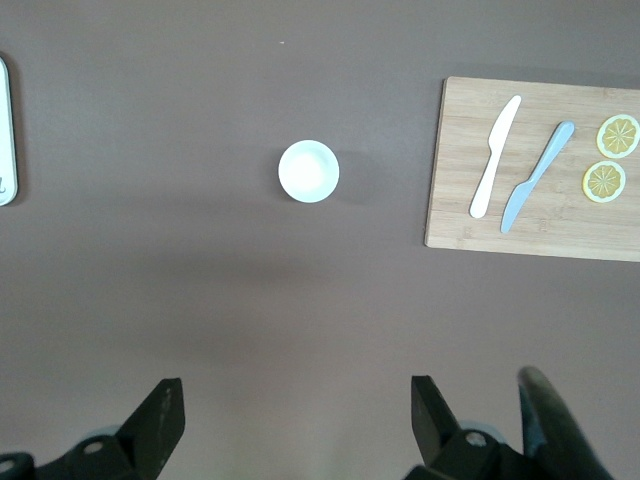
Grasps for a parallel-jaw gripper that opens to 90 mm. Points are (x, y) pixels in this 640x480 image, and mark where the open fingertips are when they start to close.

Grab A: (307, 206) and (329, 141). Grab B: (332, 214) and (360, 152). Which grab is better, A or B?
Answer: A

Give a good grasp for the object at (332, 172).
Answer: [[300, 139], [320, 202]]

